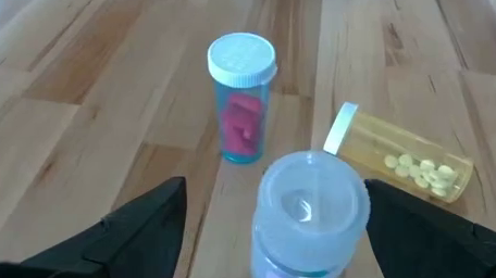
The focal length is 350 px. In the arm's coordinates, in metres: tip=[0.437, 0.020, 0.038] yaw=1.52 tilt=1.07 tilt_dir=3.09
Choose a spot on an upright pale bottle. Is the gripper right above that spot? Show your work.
Upright pale bottle: pixel (304, 228)
Spot straight below the gripper: (281, 195)
Offset right in the picture ≈ 0.005 m
Offset up in the picture ≈ -0.015 m
Picture right, in the arm's axes = (cos(yaw), sin(yaw)) = (cos(1.52), sin(1.52)) = (0.051, 0.999)
Picture up, in the arm's axes = (-sin(yaw), cos(yaw)) = (-0.999, 0.051)
Move = offset right · picture right + offset up · picture up = 0.005 · (0.051, 0.999) + (-0.015) · (-0.999, 0.051) = (0.015, 0.004) m
Goal = tip + move = (0.437, 0.020) + (0.015, 0.004) = (0.452, 0.024) m
Distance to move = √(0.015² + 0.004²) = 0.016 m
Lined up (within 0.02 m)? 0.016 < 0.02, so yes
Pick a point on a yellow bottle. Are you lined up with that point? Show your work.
Yellow bottle: pixel (401, 153)
Spot straight below the gripper: (281, 195)
Offset right in the picture ≈ 0.064 m
Offset up in the picture ≈ 0.047 m
Picture right, in the arm's axes = (cos(yaw), sin(yaw)) = (cos(1.52), sin(1.52)) = (0.051, 0.999)
Picture up, in the arm's axes = (-sin(yaw), cos(yaw)) = (-0.999, 0.051)
Move = offset right · picture right + offset up · picture up = 0.064 · (0.051, 0.999) + 0.047 · (-0.999, 0.051) = (-0.044, 0.066) m
Goal = tip + move = (0.437, 0.020) + (-0.044, 0.066) = (0.393, 0.086) m
Distance to move = √((-0.044)² + 0.066²) = 0.079 m
Lined up (within 0.02 m)? 0.079 ≥ 0.02, so no
